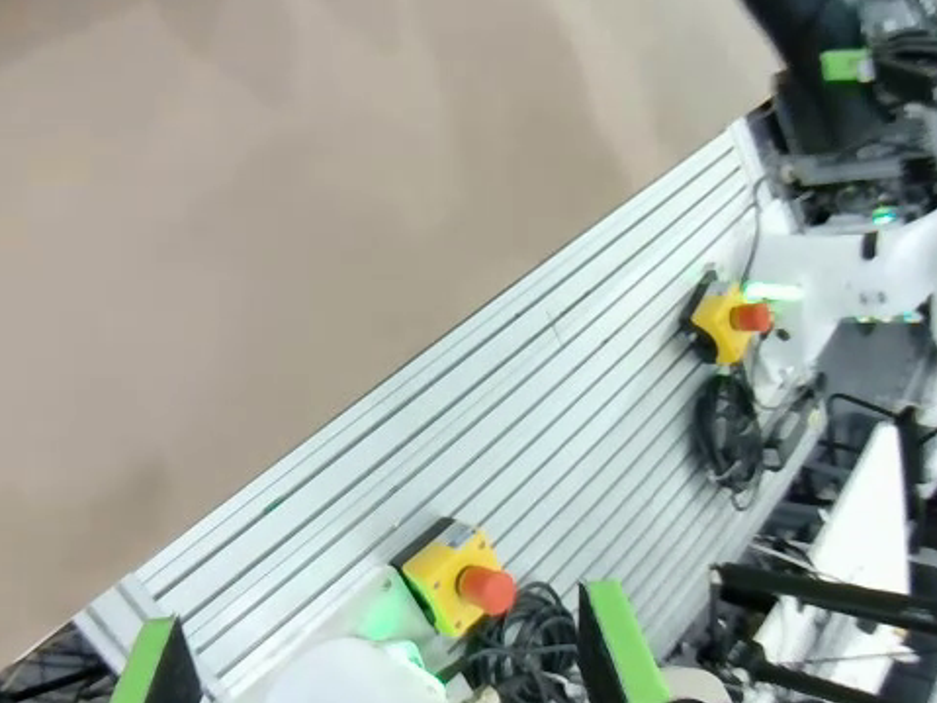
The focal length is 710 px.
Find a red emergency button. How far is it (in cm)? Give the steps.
Location: (486, 590)
Edges: (459, 586), (515, 596)
Span in the image = sqrt((515 - 459)^2 + (596 - 586)^2) = 57 px
True span ≈ 4.9 cm
Depth = focal length * true span / span in the image = 710 * 4.9 / 57 = 61.0 cm
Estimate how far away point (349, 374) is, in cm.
44.5
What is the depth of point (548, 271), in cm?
71.2
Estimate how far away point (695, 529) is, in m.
0.894
